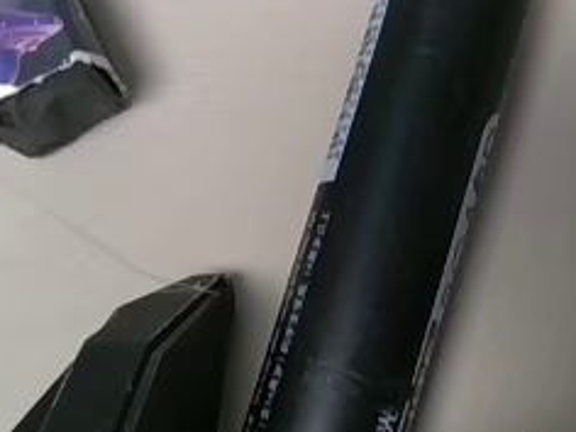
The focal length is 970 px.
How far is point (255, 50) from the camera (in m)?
0.123
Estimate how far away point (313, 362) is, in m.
0.104
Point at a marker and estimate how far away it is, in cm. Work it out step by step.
Pixel: (333, 411)
Opposite edges: (266, 359), (416, 403)
Size in pixels = √((416 - 266)² + (403 - 359)²) = 156 px
Real size ≈ 1.7 cm
Distance = focal length × real size / size in pixels = 970 × 1.7 / 156 = 10.6 cm
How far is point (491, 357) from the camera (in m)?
0.119
